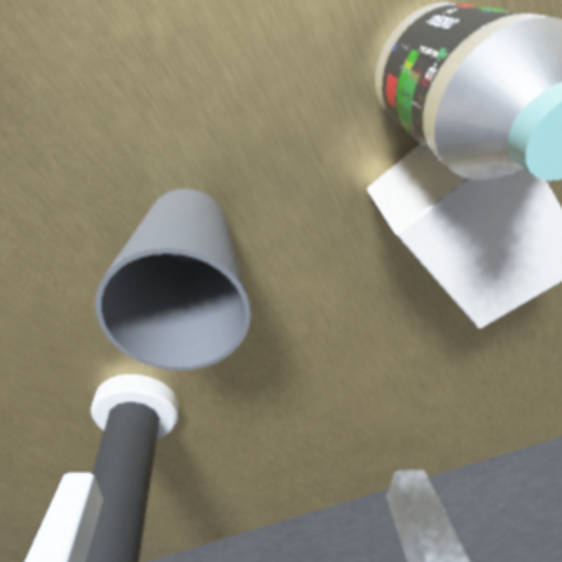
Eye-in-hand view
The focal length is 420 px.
[request] the depth at the bottle?
A. 0.301 meters
B. 0.162 meters
C. 0.558 meters
[reply] B
[request] How far off are the gripper fingertips from the cup?
A. 0.959 meters
B. 0.207 meters
C. 0.446 meters
D. 0.096 meters
[reply] B
[request] Could you estimate how far the box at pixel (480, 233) is from the fingertips of the gripper?
A. 0.089 meters
B. 0.343 meters
C. 0.139 meters
D. 0.218 meters
[reply] D
[request] Operator check: the bottle left or right of TCP?
A. left
B. right
[reply] B
